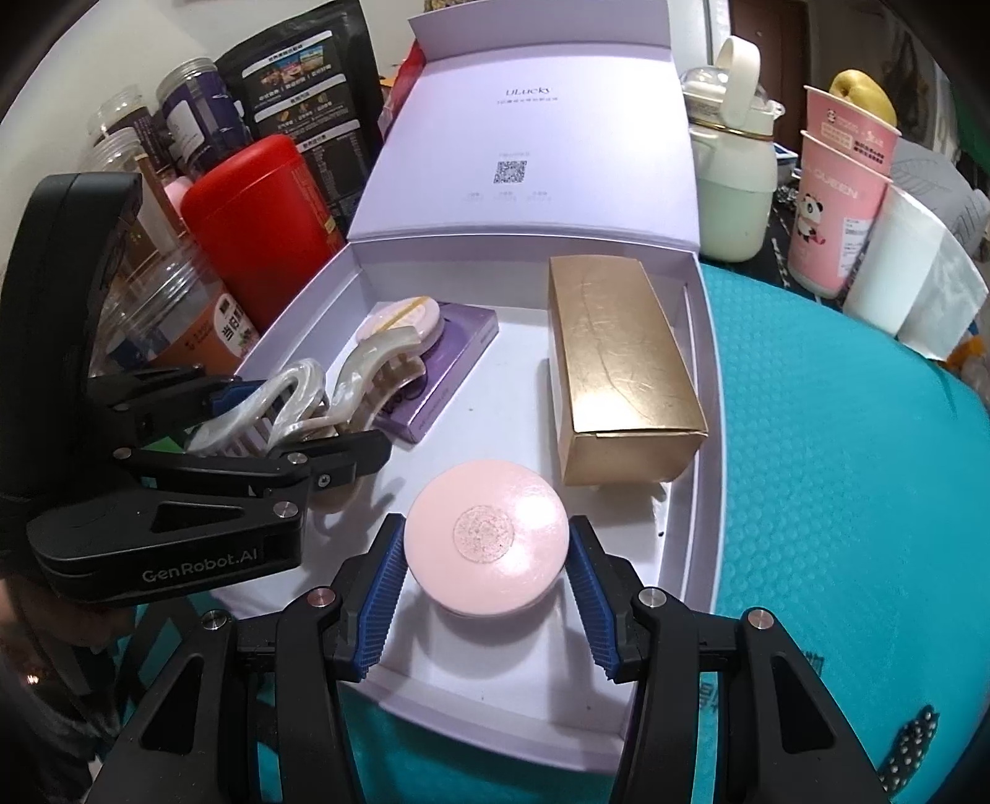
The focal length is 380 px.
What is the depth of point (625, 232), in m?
0.175
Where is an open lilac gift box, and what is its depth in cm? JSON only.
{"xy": [700, 495], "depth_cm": 11.3}
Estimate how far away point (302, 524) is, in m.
0.091
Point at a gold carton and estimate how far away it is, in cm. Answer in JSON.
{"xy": [619, 372], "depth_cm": 12.0}
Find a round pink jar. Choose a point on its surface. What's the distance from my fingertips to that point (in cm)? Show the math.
Where the fingertips would meet: pixel (490, 527), depth ≈ 12.9 cm
Round pink jar: pixel (489, 545), depth ≈ 10.5 cm
Forward = object depth − fingertip depth = 10.5 − 12.9 = -2.4 cm
Right of the fingertips ≈ 0.0 cm
Down from the fingertips ≈ -0.1 cm
Distance = √(forward² + right² + down²) = √((-2.4)² + 0.0² + (-0.1)²) = 2.4 cm
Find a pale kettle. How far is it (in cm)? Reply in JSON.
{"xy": [737, 174], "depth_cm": 18.2}
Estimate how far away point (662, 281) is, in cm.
18.6
